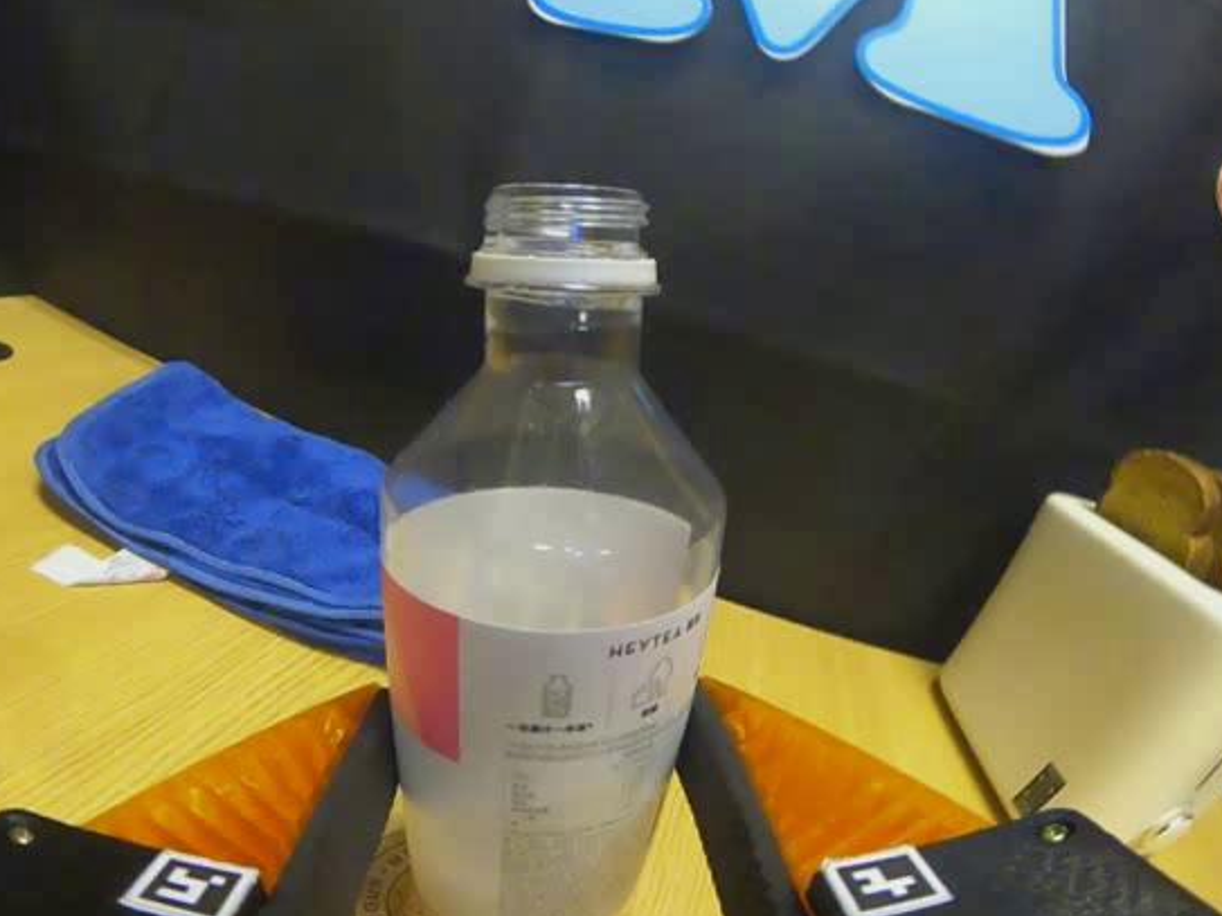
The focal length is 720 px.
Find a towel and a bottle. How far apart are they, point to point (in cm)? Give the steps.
Towel: pixel (232, 496), depth ≈ 32.7 cm
Bottle: pixel (554, 512), depth ≈ 9.5 cm
Offset in the image plane ≈ 15.2 cm
Depth offset = 32.7 − 9.5 = 23.2 cm
Distance = √(offset in the image plane² + depth offset²) = √(15.2² + 23.2²) = 27.7 cm
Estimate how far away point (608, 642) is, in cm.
8.9
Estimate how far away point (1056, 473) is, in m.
0.344
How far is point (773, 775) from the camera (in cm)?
9.4
